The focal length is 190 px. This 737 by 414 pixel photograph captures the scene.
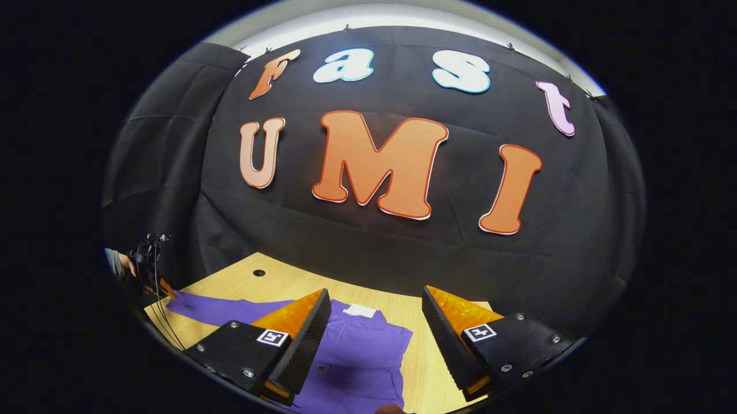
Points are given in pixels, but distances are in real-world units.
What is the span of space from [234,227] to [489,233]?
1074 millimetres

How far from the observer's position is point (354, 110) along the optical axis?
443mm

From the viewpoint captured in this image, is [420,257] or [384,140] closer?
[384,140]

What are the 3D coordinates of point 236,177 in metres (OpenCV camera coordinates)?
(-0.565, -0.165, 0.617)

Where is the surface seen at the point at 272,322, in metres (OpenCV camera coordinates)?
(-0.061, 0.078, 0.083)

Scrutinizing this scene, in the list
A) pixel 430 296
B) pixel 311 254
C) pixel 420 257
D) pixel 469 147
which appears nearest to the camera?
pixel 430 296

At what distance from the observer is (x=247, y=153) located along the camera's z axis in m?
0.580

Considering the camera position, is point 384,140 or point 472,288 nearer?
point 384,140

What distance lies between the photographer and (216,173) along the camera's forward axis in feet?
2.081

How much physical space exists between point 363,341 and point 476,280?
0.452 metres

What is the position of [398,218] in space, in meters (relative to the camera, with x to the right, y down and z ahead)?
(0.080, 0.021, 0.524)

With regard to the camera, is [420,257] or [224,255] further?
[224,255]

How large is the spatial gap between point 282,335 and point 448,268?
1.948ft

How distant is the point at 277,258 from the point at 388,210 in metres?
0.574

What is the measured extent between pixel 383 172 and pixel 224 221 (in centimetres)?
84.1

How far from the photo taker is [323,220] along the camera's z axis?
0.591m

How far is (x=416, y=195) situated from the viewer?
48.2cm

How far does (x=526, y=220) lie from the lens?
1.382 feet

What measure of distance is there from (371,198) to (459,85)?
46.6cm

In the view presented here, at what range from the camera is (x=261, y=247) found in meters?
0.736

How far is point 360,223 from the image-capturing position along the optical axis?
22.09 inches

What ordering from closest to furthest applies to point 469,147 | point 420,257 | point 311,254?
point 469,147
point 420,257
point 311,254

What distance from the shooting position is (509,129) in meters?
0.348
